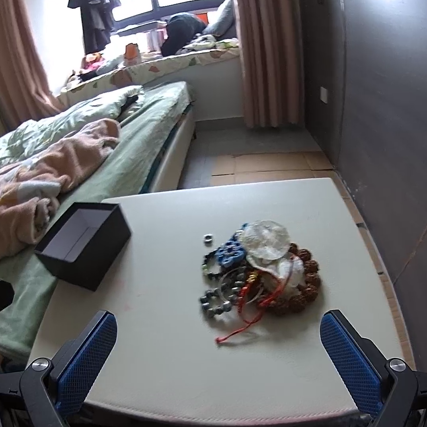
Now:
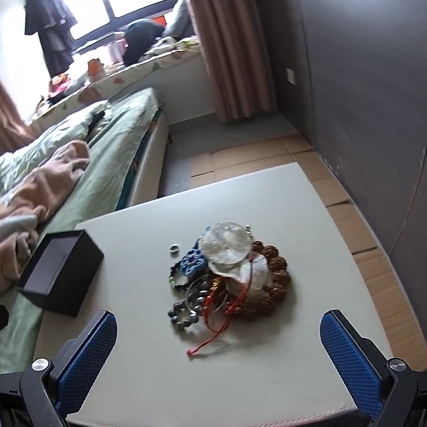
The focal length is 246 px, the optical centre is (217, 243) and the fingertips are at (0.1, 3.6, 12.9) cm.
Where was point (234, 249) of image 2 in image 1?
[273, 247]
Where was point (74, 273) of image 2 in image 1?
[100, 245]
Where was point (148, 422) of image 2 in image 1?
[167, 407]
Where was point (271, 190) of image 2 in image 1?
[307, 198]
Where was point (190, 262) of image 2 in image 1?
[228, 252]
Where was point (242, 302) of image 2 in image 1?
[277, 297]
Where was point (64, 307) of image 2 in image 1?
[83, 279]
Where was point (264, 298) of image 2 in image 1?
[297, 296]
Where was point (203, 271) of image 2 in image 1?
[240, 263]
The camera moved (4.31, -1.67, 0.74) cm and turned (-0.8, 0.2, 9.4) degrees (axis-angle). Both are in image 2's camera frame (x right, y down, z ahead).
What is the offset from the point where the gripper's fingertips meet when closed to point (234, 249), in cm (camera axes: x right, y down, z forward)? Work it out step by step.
In image 1: (273, 247)
Lens distortion: small
Without the rotation = (273, 247) rotated by (0.8, -0.2, -9.4) degrees = (272, 234)
Disparity in x = 272 - 234 = 38 px
Pixels from centre = 272 - 217 = 55 px
Depth = (focal length * move right - pixels from centre * move ahead) / disparity = (246 * 4.31 - 55 * 0.74) / 38 = (1060.26 - 40.7) / 38 = 1019.56 / 38 = 26.8 cm
Right of the camera = (x - centre x) * depth / focal length = (234 - 217) * 26.8 / 246 = 1.9 cm
Down from the camera = (y - centre y) * depth / focal length = (249 - 243) * 26.8 / 246 = 0.7 cm
From the fingertips = (right, down, depth) - fingertips = (1.9, 0.7, 26.8) - (0.1, 3.6, 12.9) = (1.8, -2.9, 13.9) cm
Between the fingers? no
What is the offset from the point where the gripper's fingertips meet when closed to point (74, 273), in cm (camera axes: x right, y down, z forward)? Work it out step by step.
In image 1: (100, 245)
Lens distortion: too large to triangulate
Estimated depth: about 29.3 cm
Right of the camera: about -19.6 cm
Down from the camera: about 4.1 cm
From the fingertips = (right, down, depth) - fingertips = (-19.6, 4.1, 29.3) - (0.1, 3.6, 12.9) = (-19.7, 0.5, 16.4) cm
Between the fingers? no
